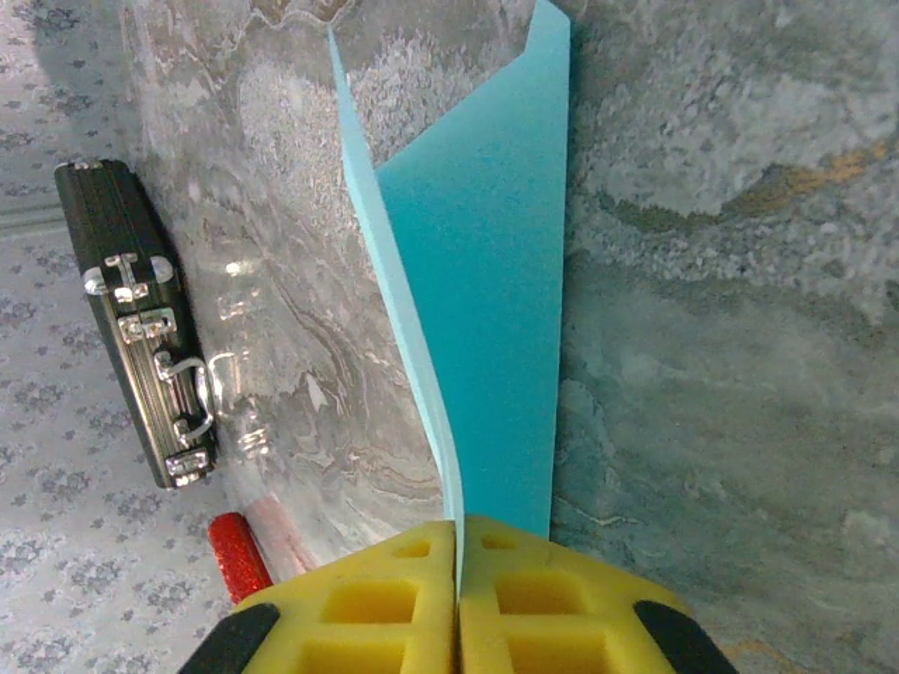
Question: Give the horizontal offset in the image from the fingertips to the black case near (127, 259).
Answer: My estimate is 25.7 cm left.

Question: How far past the fingertips, in the pointing direction, is the black case near (127, 259)?
Answer: 34.8 cm in the pointing direction.

